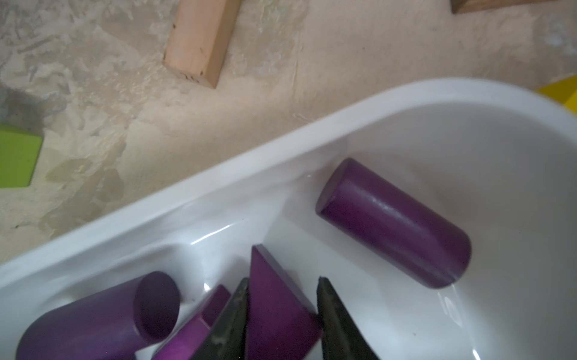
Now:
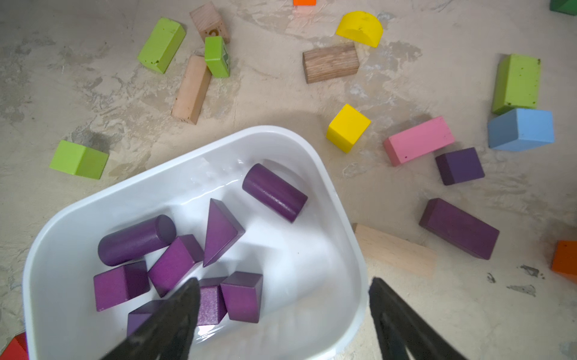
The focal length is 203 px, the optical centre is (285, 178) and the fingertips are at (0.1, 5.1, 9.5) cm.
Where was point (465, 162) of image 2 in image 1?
out of view
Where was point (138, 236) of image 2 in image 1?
[100, 329]
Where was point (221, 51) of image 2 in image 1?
out of view
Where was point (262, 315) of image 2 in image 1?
out of view
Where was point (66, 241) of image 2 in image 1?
out of view
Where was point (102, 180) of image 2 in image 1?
[33, 187]
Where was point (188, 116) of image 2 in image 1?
[202, 69]
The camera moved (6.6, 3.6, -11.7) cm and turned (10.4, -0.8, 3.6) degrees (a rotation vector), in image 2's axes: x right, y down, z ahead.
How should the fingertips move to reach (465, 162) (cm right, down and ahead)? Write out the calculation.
Match in image 1: out of view, so can't triangulate
Depth by eye ≈ 20.4 cm
Right of the camera ≈ 18.2 cm
Down from the camera ≈ -1.5 cm
From the fingertips = (right, down, depth) − fingertips = (18.2, -1.5, 20.4) − (0.1, 5.1, 9.5) = (18.1, -6.6, 10.9) cm
Would the fingertips close on that exact spot? no
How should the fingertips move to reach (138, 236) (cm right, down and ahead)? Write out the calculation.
Match in image 1: (100, 329)
Lens distortion: small
With the camera's turn undone = (100, 329) rotated by (-10.4, 0.8, -3.6) degrees = (85, 407)
Disparity in y = 407 − 236 = 171 px
Pixels from centre = 407 − 178 = 229 px
Depth = (focal length × move down − pixels from centre × move ahead) ÷ disparity = (203 × 3.6 − 229 × (-11.7)) ÷ 171 = (730.8 − (-2679.3)) ÷ 171 = 3410.1 ÷ 171 = 19.9 cm
Right of the camera ≈ -14.4 cm
Down from the camera ≈ 5.3 cm
From the fingertips = (right, down, depth) − fingertips = (-14.4, 5.3, 19.9) − (0.1, 5.1, 9.5) = (-14.5, 0.2, 10.4) cm
Would the fingertips close on that exact spot? no
